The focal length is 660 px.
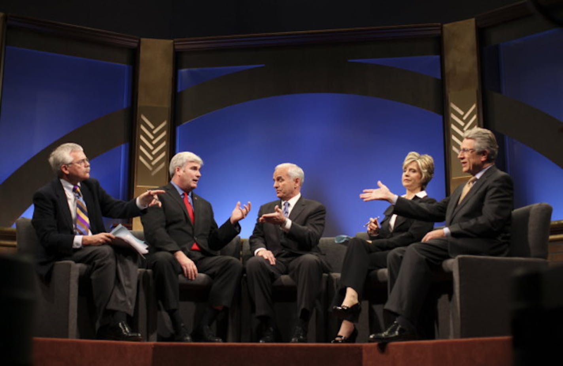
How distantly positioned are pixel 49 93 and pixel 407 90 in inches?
116

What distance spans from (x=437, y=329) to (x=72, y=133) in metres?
3.45

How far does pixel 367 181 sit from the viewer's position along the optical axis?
18.2ft

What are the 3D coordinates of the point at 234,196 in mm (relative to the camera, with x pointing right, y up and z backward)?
(-406, -115, -5691)

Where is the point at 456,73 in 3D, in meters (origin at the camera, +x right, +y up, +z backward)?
(1.39, 0.87, -5.27)

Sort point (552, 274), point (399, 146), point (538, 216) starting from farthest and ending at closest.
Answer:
point (399, 146)
point (538, 216)
point (552, 274)

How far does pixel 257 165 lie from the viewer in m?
5.71

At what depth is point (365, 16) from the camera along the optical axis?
5.73 metres

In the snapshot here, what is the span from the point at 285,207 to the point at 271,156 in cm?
128

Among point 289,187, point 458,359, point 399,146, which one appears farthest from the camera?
point 399,146

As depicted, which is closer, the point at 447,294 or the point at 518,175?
the point at 447,294

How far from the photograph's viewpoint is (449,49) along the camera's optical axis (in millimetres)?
5332

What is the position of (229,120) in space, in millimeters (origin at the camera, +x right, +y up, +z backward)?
(-453, 548, -5773)

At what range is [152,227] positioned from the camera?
4.15 metres

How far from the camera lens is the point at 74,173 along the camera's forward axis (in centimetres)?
395

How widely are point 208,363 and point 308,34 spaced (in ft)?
11.1

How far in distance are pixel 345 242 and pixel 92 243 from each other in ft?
5.31

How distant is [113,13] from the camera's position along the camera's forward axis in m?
5.79

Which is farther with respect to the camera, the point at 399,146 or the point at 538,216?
the point at 399,146

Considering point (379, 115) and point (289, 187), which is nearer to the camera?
point (289, 187)

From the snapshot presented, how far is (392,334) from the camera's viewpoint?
317 cm

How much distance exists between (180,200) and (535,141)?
2673 mm

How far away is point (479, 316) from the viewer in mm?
3197
